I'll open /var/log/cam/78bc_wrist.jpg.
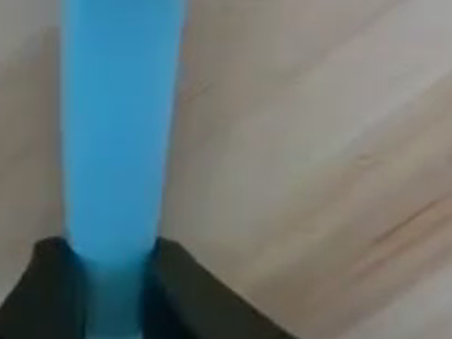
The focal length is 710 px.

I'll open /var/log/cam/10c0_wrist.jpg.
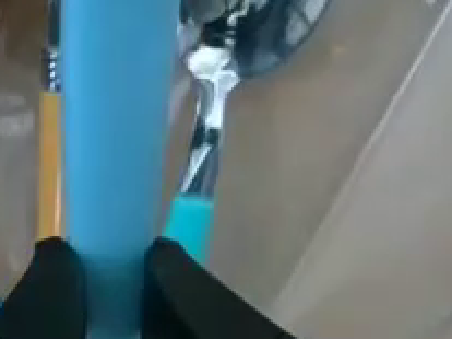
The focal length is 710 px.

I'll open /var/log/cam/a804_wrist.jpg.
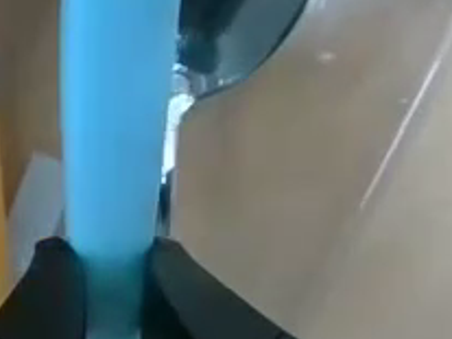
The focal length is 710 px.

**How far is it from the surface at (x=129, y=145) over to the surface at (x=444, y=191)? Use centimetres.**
approx. 7.8 centimetres

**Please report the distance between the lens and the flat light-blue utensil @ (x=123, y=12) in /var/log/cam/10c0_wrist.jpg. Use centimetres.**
approx. 8.3 centimetres

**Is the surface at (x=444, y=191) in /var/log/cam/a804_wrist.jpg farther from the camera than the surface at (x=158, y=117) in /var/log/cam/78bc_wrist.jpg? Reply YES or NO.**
YES

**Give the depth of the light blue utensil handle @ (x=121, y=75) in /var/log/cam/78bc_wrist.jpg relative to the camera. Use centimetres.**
approx. 8.2 centimetres

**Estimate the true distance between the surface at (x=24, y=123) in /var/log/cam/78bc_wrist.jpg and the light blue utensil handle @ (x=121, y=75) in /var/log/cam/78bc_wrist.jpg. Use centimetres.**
approx. 1.8 centimetres

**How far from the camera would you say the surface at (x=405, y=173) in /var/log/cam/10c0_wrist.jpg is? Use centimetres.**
approx. 19.9 centimetres

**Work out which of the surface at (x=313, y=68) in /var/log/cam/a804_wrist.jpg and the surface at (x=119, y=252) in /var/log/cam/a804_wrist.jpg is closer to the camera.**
the surface at (x=119, y=252) in /var/log/cam/a804_wrist.jpg

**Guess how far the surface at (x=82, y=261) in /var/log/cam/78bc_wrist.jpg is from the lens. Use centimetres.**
approx. 9.6 centimetres

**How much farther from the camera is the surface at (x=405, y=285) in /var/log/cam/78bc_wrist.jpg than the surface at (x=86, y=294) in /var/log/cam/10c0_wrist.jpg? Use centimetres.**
3.8 centimetres

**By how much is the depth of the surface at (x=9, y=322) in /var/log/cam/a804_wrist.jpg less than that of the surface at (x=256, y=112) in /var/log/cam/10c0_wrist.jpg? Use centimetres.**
10.9 centimetres

